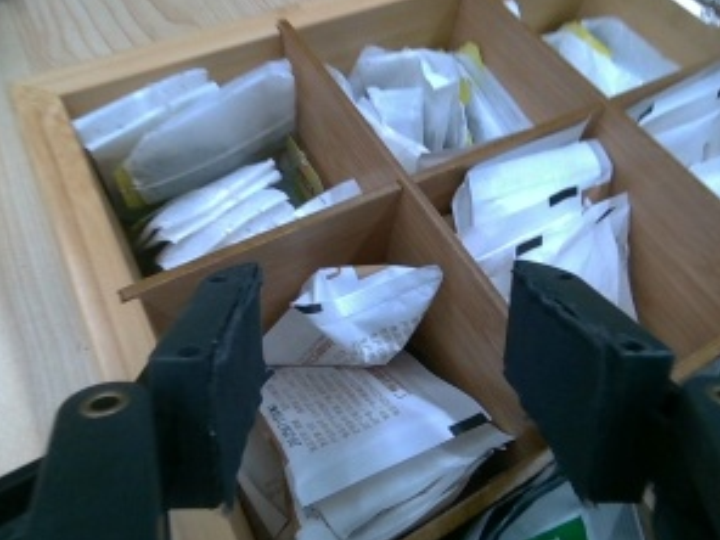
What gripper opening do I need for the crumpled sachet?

1.4 inches

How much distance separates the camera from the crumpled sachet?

5.2 inches

